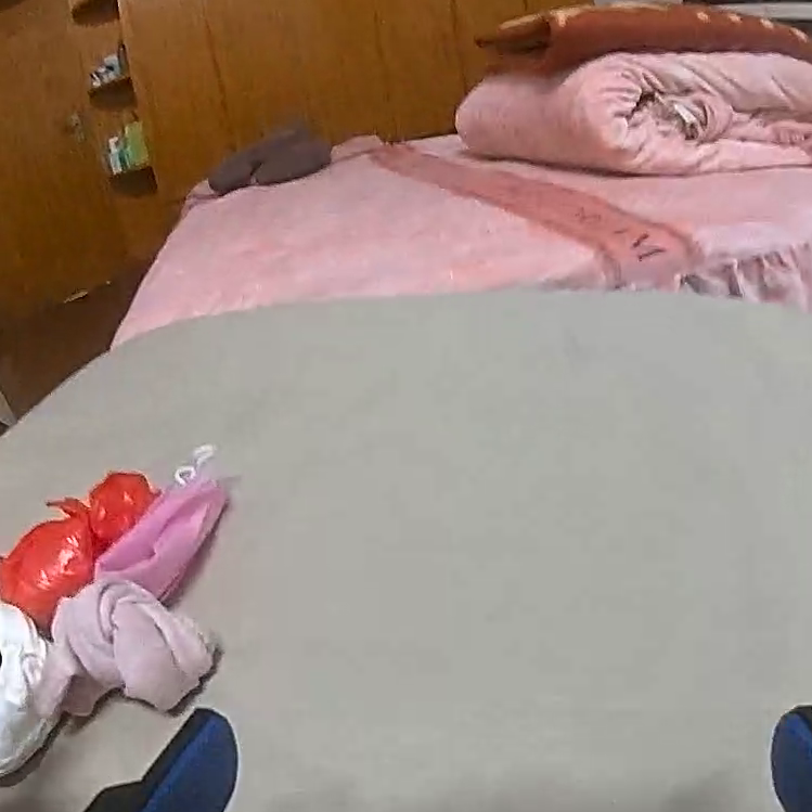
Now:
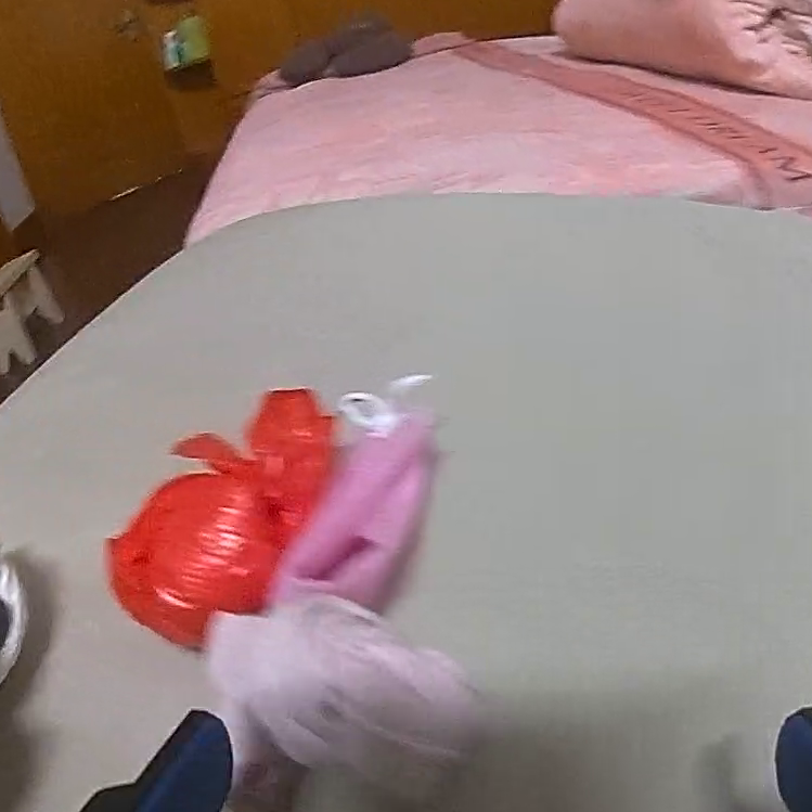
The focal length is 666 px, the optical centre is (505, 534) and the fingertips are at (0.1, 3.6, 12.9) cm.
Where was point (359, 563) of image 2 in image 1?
[144, 568]
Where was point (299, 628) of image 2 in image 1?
[95, 596]
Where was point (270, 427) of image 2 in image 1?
[108, 493]
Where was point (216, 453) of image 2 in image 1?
[70, 505]
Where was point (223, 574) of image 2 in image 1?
[60, 574]
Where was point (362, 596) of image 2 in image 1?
[146, 590]
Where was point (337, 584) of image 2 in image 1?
[123, 573]
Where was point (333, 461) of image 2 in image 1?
[143, 508]
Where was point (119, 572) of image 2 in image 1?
[2, 579]
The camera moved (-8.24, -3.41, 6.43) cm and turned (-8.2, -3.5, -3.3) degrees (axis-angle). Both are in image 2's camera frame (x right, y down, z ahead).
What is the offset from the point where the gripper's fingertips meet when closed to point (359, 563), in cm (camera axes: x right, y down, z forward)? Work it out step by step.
Match in image 1: (144, 568)
Lens distortion: too large to triangulate
Depth ~ 16.1 cm
Right of the camera = (x - centre x) * depth / focal length = (359 - 505) * 16.1 / 666 = -3.5 cm
Down from the camera = (y - centre y) * depth / focal length = (563 - 534) * 16.1 / 666 = 0.7 cm
Offset = (right, down, depth) - fingertips = (-3.5, 0.7, 16.1) - (0.1, 3.6, 12.9) = (-3.6, -2.9, 3.2) cm
Between the fingers? no
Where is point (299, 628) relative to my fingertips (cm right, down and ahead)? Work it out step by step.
Match in image 1: (95, 596)
Lens distortion: too large to triangulate
Depth ~ 13.3 cm
Right of the camera ~ -4.3 cm
Down from the camera ~ 1.9 cm
Offset = (right, down, depth) - fingertips = (-4.3, 1.9, 13.3) - (0.1, 3.6, 12.9) = (-4.4, -1.7, 0.4) cm
Between the fingers? maybe
